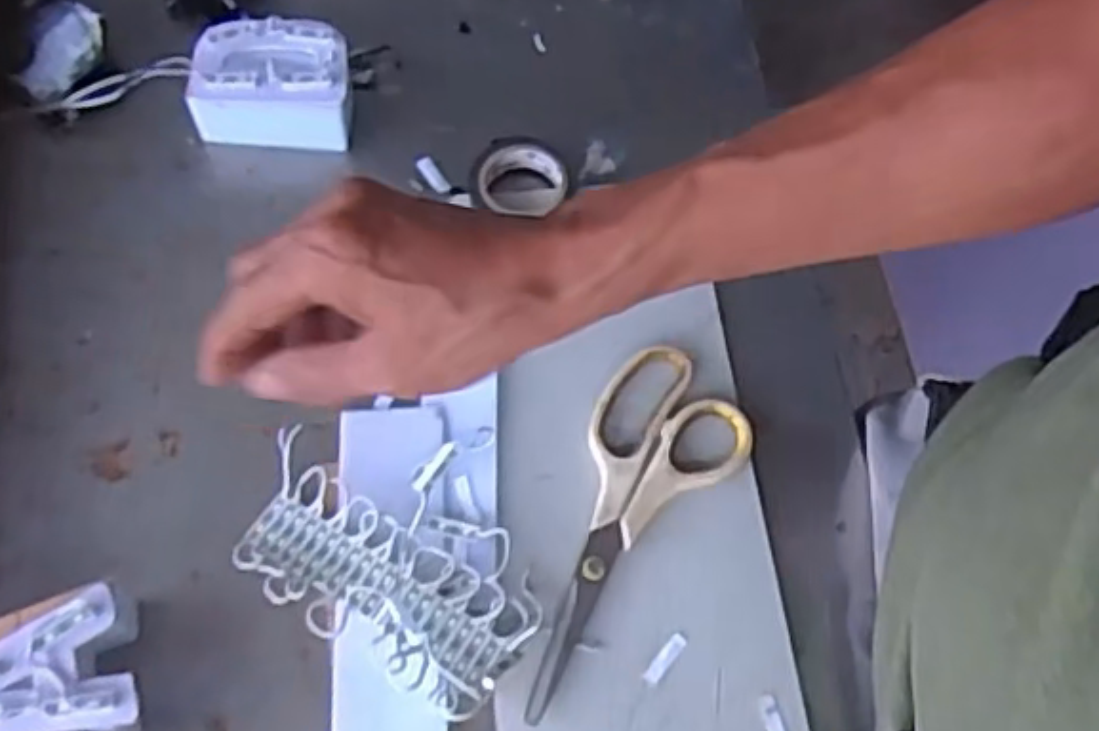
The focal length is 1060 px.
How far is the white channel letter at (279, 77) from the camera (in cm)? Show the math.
Endpoints: (185, 86), (351, 88)
Real span: about 9.3 cm
Apparent span = sqrt((351 - 185)^2 + (88 - 86)^2) = 166 px
Depth = focal length * real span / apparent span = 1060 * 9.3 / 166 = 59.4 cm
